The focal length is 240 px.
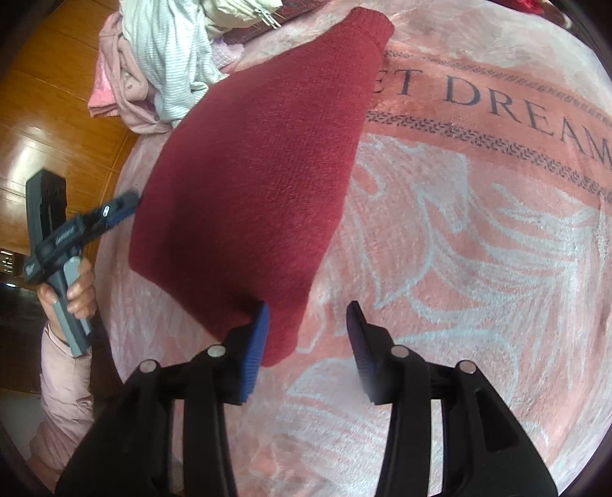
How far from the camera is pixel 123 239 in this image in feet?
1.345

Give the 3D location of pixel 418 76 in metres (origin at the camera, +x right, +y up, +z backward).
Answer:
(0.107, 0.168, -0.161)

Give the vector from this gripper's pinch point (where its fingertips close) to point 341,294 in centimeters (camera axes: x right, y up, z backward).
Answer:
(2.4, 0.5, -3.9)

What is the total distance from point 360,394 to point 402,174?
0.537 feet

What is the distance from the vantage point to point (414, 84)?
16.3cm

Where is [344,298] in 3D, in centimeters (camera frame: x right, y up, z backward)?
(2.7, -3.4, -16.7)

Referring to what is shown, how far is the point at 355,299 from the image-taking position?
0.163 meters

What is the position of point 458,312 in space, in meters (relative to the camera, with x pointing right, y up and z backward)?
(0.097, -0.040, -0.125)

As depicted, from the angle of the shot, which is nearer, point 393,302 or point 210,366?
point 210,366

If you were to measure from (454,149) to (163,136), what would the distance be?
1.849 feet

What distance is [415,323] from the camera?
0.138 metres

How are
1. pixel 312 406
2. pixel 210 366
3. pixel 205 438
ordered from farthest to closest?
pixel 312 406 > pixel 210 366 > pixel 205 438

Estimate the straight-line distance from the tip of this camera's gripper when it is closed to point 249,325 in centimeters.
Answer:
4.0

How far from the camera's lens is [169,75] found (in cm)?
25.5

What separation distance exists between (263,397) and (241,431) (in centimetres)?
6.3

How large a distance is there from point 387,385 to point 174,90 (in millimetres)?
460

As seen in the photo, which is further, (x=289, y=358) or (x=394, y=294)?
(x=289, y=358)

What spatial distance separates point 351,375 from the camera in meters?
0.150

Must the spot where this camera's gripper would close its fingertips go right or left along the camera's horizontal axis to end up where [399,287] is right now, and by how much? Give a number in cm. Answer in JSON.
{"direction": "right", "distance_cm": 6.1}

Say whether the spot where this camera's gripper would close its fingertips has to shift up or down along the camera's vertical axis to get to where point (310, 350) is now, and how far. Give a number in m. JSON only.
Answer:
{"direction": "down", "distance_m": 0.040}

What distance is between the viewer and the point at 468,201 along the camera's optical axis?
0.433 ft

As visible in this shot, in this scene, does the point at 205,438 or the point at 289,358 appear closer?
the point at 205,438

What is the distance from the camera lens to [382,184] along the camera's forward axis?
0.167 metres

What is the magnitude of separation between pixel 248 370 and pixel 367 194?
0.478 ft

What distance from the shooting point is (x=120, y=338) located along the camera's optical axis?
0.349 m

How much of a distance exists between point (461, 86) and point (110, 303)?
2.348 feet

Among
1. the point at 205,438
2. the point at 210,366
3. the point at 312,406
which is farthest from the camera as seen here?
the point at 312,406
